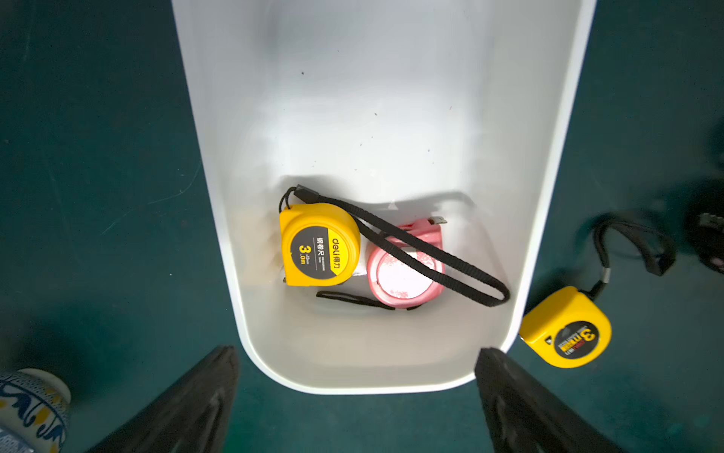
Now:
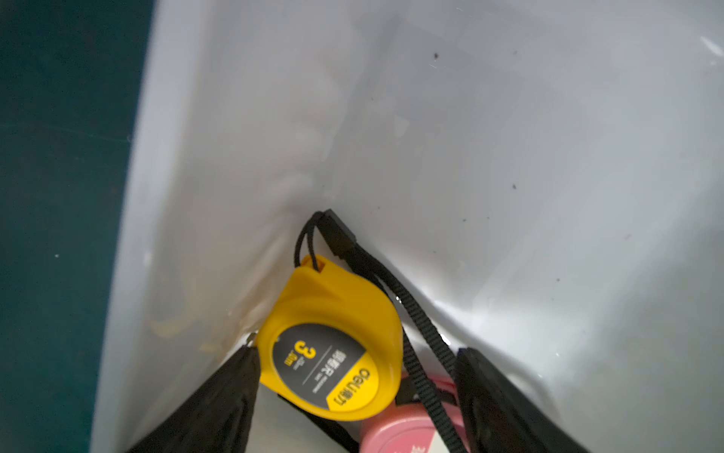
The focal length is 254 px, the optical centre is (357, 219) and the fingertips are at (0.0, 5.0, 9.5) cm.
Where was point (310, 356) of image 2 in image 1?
[309, 251]
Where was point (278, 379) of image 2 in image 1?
[305, 276]
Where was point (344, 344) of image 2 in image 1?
[317, 232]
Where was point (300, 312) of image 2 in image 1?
[292, 231]
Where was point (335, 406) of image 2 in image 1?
[337, 270]
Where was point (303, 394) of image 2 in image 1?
[320, 276]
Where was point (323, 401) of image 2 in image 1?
[330, 272]
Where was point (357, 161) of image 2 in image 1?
[293, 144]
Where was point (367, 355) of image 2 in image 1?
[329, 230]
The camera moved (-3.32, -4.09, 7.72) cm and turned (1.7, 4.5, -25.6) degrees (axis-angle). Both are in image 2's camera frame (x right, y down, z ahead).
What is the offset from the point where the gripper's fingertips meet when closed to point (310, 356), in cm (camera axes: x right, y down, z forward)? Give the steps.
In image 1: (309, 251)
Lens distortion: small
Without the rotation = (309, 251) rotated by (-1.7, -4.5, 25.6) degrees = (277, 230)
Shift in y = 230 − 356 = -126 px
Pixels from centre = 230 − 219 = 11 px
Depth = (focal length × move down − pixels from centre × move ahead) / shift = (254 × (-4.09) − 11 × 7.72) / (-126) = (-1038.86 − 84.92) / (-126) = -1123.78 / (-126) = 8.9 cm
Right of the camera ≈ -1.7 cm
Down from the camera ≈ 4.5 cm
Offset = (right, down, depth) − fingertips = (-1.7, 4.5, 8.9) − (0.0, 5.0, 9.5) = (-1.7, -0.5, -0.6) cm
Between the fingers? yes
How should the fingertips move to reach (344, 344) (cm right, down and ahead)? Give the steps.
In image 1: (317, 232)
Lens distortion: small
Without the rotation = (317, 232) rotated by (-1.7, -4.5, 25.6) degrees = (293, 216)
Shift in y = 216 − 344 = -128 px
Pixels from centre = 216 − 219 = -3 px
Depth = (focal length × move down − pixels from centre × move ahead) / shift = (254 × (-4.09) − (-3) × 7.72) / (-128) = (-1038.86 − (-23.16)) / (-128) = -1015.7 / (-128) = 7.9 cm
Right of the camera ≈ -0.4 cm
Down from the camera ≈ 3.7 cm
Offset = (right, down, depth) − fingertips = (-0.4, 3.7, 7.9) − (0.0, 5.0, 9.5) = (-0.4, -1.3, -1.6) cm
Between the fingers? no
